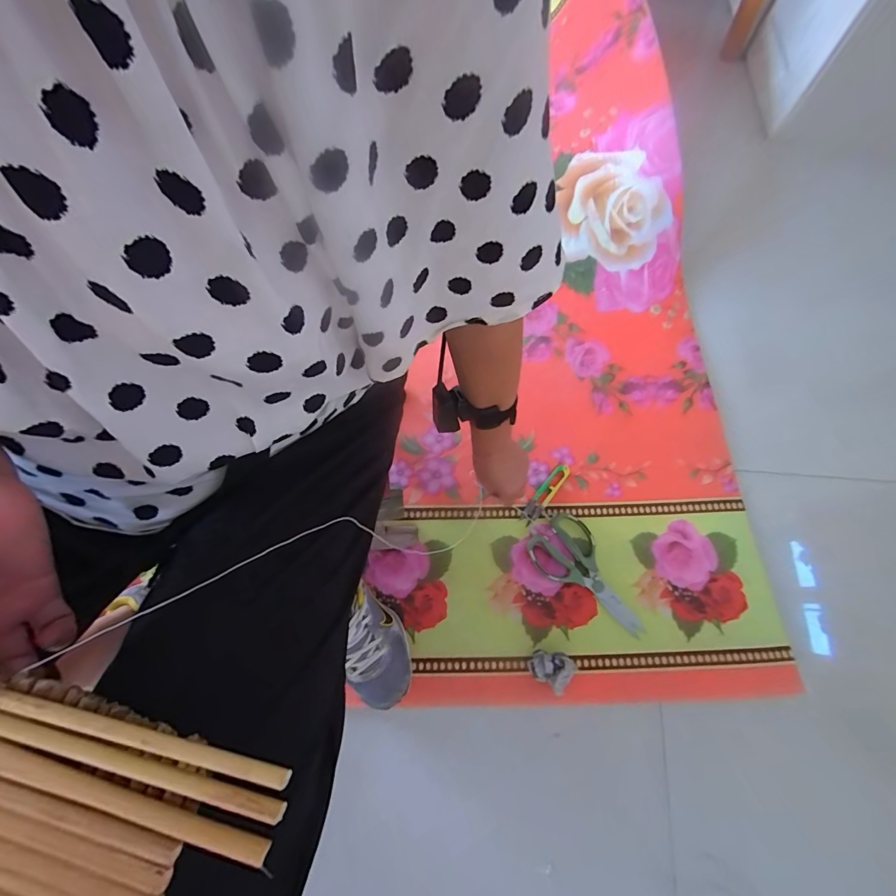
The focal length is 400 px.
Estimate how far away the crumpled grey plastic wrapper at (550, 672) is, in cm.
56.9
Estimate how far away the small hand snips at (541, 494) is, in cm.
67.2
